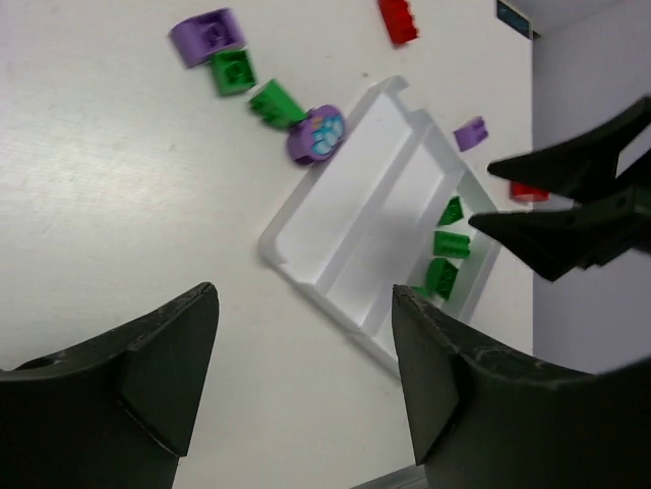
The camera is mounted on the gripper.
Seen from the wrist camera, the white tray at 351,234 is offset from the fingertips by 0.042 m right.
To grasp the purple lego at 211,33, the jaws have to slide left.
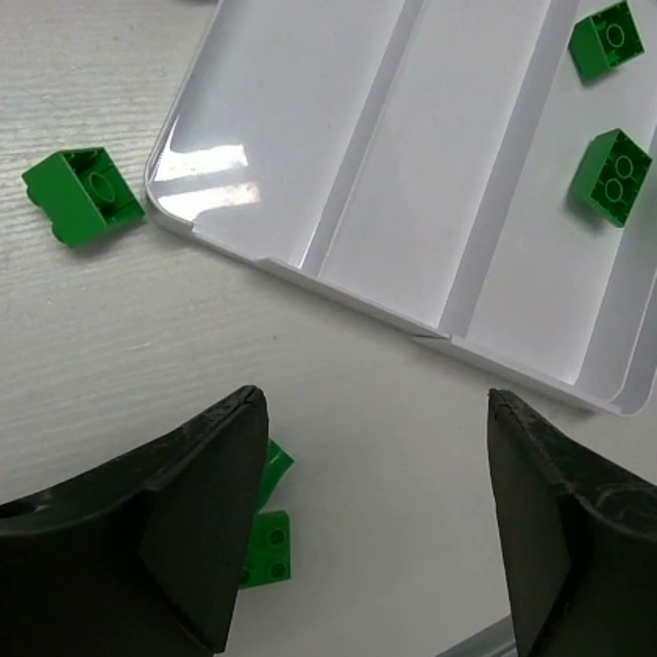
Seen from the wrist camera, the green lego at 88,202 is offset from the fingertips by 0.111 m left.
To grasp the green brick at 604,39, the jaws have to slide right.
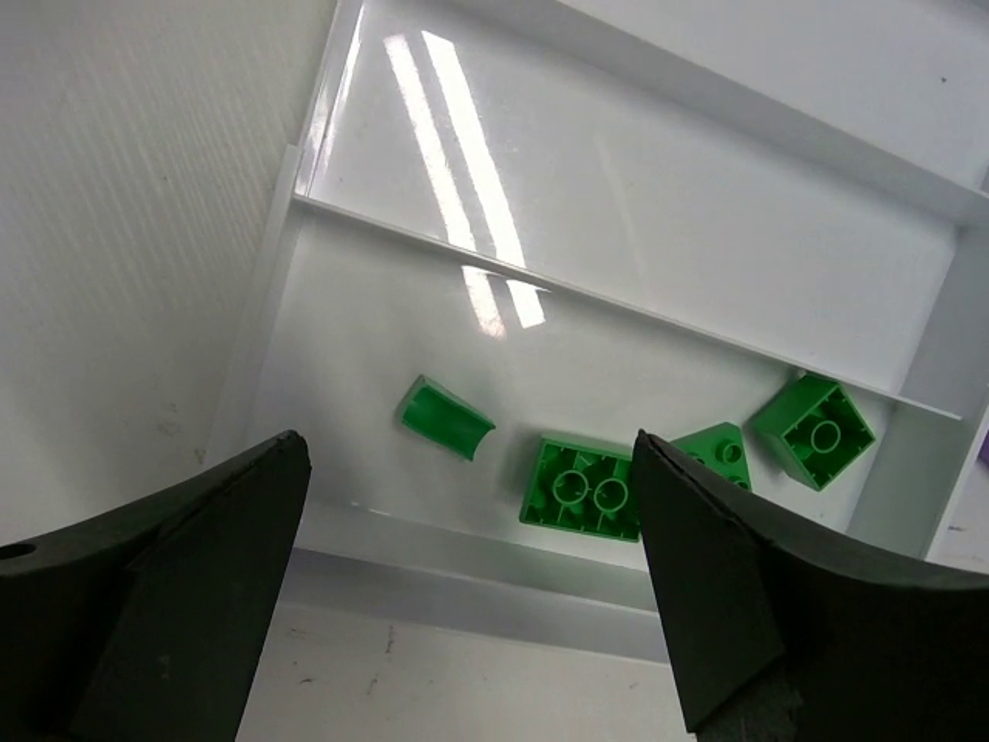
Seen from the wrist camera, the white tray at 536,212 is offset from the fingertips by 0.021 m right.
